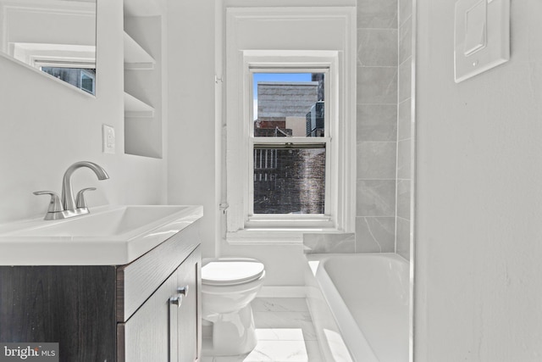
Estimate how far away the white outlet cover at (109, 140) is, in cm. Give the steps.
Edge pixels: (108, 125), (109, 153)
Real span ≈ 13.1 cm
Apparent span = √((109 − 108)² + (153 − 125)²) = 28 px
Focal length ≈ 330 px
Depth = focal length × real span ÷ apparent span = 330 × 13.1 ÷ 28 = 154.4 cm
